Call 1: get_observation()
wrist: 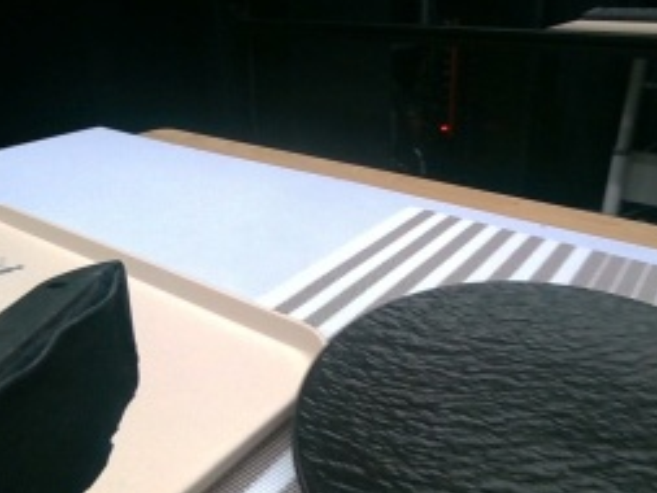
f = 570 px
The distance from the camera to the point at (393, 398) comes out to 245 mm.
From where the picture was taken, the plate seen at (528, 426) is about 231 mm away.
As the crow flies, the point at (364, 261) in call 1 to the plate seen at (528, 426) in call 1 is 185 mm.
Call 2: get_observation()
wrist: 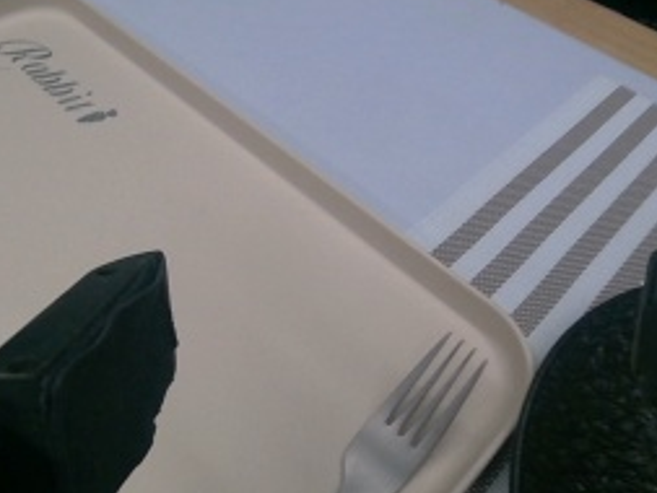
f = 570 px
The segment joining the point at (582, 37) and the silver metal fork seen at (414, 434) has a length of 335 mm.
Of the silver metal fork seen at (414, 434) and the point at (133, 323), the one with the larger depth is the silver metal fork seen at (414, 434).
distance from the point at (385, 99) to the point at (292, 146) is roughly 69 mm
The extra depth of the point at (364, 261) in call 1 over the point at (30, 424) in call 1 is 329 mm.
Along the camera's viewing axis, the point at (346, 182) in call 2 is 286 mm out.
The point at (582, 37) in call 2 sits 402 mm from the camera.
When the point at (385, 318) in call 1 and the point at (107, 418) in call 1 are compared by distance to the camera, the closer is the point at (107, 418) in call 1.
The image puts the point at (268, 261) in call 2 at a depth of 251 mm.
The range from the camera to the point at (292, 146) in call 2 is 300 mm.
